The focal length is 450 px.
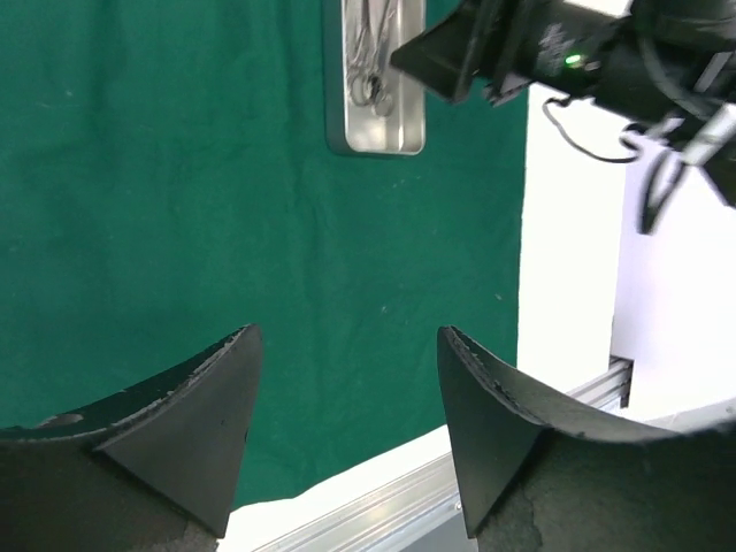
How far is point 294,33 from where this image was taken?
347 millimetres

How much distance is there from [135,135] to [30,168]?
0.201 feet

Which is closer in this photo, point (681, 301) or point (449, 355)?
point (449, 355)

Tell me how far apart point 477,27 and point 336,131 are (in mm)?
129

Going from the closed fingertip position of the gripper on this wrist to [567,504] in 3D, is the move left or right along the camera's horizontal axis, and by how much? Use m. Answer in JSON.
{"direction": "right", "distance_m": 0.031}

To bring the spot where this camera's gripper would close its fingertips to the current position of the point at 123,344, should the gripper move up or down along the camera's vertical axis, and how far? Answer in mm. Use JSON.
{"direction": "down", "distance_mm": 24}

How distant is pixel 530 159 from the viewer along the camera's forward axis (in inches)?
22.20

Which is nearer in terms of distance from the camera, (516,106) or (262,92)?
(262,92)

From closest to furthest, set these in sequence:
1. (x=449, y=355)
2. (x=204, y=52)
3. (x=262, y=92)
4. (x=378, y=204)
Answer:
1. (x=449, y=355)
2. (x=204, y=52)
3. (x=262, y=92)
4. (x=378, y=204)

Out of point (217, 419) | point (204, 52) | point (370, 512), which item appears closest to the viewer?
point (217, 419)

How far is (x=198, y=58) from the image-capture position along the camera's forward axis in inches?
11.99

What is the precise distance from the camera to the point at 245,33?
0.323 m

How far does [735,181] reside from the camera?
0.270 metres

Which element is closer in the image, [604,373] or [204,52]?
[204,52]

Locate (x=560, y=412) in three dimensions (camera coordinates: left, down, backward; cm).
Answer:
(-3.4, 2.3, -7.8)

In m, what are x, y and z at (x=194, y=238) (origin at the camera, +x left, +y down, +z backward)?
(0.120, -0.030, -0.318)

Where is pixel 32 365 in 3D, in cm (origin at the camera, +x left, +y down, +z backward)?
(19.8, 5.0, -26.5)

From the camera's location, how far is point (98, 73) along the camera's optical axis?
26.9 centimetres

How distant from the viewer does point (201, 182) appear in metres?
0.316

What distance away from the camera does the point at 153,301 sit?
11.99 inches

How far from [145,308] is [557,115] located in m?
0.551

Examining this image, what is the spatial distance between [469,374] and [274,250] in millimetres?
276

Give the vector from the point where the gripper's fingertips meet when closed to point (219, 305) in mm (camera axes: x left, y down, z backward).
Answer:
(103, 1, -185)

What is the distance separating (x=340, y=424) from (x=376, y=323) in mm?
100

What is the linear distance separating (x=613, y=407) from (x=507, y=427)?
903mm

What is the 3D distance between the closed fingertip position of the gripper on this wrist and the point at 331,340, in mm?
258

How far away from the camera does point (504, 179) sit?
1.749 feet
